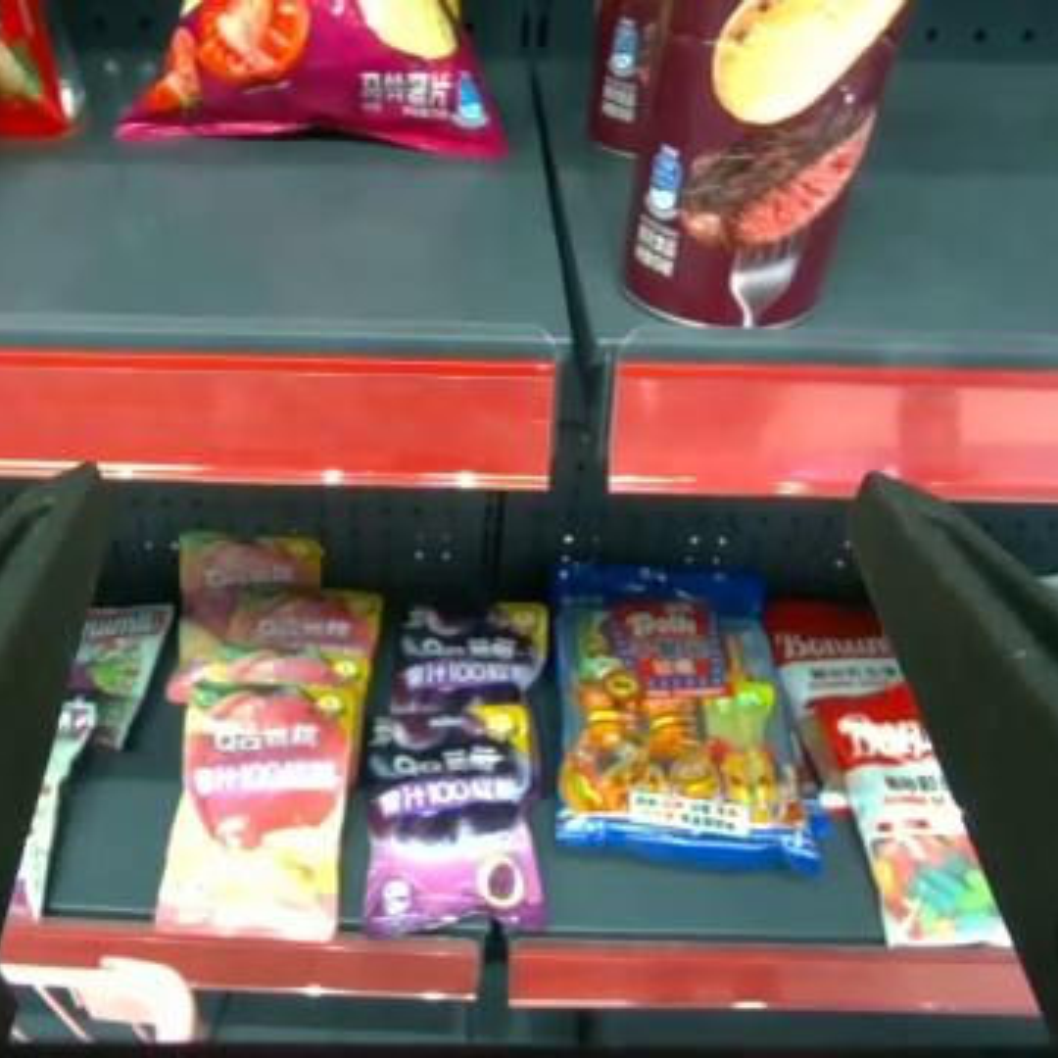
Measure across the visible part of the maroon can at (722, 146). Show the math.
Physical size ≈ 6.0 cm
Edge pixels: (646, 132), (854, 173)
Size in pixels = √((854 - 646)² + (173 - 132)²) = 212 px
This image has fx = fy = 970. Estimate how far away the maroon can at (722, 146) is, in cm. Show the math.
Distance from the camera = focal length × physical size / size in pixels = 970 × 6.0 / 212 = 27.5 cm
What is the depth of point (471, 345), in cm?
29.3
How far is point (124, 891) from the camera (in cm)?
59.6
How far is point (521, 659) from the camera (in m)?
0.69
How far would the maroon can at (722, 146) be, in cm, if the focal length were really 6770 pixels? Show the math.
Distance from the camera = focal length × physical size / size in pixels = 6770 × 6.0 / 212 = 191.6 cm
